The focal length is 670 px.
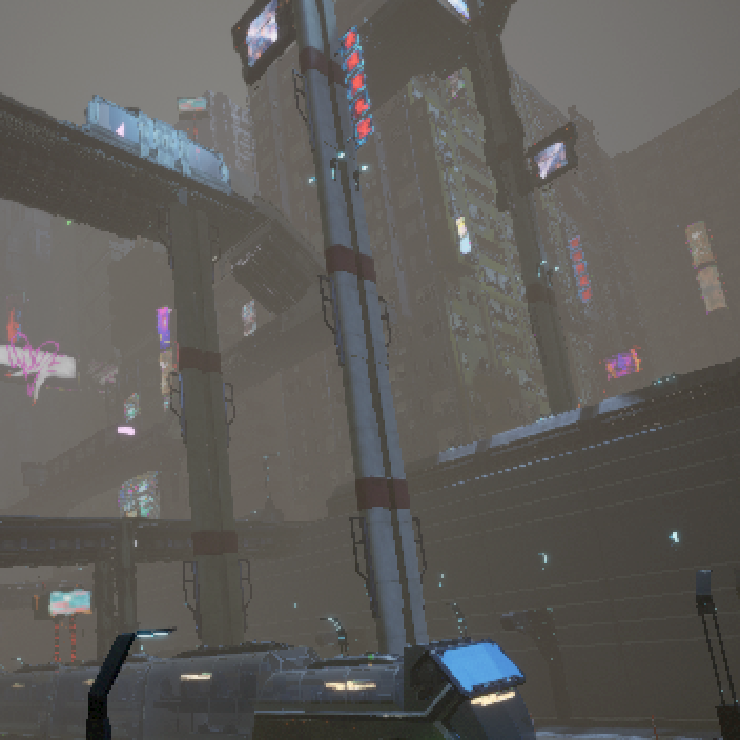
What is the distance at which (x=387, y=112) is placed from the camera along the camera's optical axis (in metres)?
61.9

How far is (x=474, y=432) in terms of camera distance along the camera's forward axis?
50.9m

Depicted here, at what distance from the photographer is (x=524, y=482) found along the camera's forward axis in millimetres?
33701

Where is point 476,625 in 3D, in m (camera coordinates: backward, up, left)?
(-33.59, -13.29, -5.42)

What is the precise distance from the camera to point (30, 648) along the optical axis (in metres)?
70.5

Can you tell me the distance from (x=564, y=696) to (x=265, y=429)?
147 ft

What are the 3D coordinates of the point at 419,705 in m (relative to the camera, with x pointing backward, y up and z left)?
(-14.52, -7.69, -1.12)

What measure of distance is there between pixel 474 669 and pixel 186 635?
138ft

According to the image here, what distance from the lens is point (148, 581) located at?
182ft

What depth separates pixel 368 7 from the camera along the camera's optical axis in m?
65.9

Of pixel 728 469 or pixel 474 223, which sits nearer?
pixel 728 469

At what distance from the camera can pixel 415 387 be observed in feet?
172

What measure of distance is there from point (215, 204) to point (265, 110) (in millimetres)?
36052

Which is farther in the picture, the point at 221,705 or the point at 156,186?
the point at 156,186

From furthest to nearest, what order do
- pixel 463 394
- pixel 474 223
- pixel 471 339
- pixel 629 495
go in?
pixel 474 223
pixel 471 339
pixel 463 394
pixel 629 495

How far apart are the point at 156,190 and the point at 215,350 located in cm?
1011

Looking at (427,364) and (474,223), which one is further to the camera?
(474,223)

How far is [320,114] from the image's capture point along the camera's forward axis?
28319 mm

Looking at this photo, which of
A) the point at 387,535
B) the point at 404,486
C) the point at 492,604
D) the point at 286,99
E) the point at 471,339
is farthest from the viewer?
the point at 286,99

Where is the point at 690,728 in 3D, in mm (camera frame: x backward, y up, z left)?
(-24611, -13630, -12082)

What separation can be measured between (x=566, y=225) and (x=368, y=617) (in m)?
54.5

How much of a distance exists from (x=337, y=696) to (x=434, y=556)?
17.5 m

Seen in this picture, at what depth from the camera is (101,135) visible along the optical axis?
35383 millimetres
